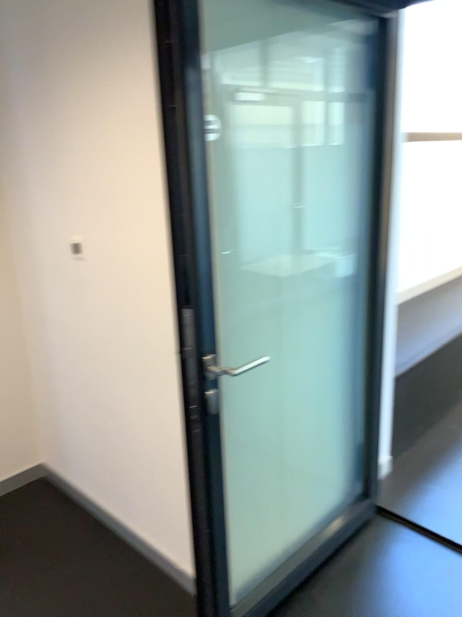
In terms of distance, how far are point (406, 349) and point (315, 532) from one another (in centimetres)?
116

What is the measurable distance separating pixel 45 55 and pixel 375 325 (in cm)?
160

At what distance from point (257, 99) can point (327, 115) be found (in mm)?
362

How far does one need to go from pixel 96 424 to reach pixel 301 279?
1.11 m

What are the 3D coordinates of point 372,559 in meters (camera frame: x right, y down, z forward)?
(0.57, 1.02, 2.03)

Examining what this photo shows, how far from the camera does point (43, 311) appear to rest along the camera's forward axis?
92.6 inches

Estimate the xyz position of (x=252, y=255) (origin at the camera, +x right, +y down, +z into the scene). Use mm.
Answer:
(70, -143, 1588)

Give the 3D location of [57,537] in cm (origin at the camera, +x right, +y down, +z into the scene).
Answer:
(-76, 104, 228)

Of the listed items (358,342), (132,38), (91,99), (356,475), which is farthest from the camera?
(356,475)

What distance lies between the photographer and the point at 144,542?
212 centimetres

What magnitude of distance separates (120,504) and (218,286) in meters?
1.25

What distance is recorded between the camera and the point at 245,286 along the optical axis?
62.5 inches

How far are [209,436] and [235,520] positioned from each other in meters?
0.52

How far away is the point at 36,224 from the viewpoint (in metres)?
2.20

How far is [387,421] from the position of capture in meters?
2.51

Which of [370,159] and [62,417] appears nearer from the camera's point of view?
[370,159]

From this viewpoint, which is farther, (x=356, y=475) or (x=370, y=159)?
(x=356, y=475)

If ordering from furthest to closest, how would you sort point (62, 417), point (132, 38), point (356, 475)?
point (62, 417) → point (356, 475) → point (132, 38)

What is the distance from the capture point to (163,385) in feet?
5.88

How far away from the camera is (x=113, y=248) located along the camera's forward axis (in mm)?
1812

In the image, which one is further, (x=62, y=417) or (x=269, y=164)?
(x=62, y=417)

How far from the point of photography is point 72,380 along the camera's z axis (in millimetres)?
2301

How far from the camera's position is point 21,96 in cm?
202
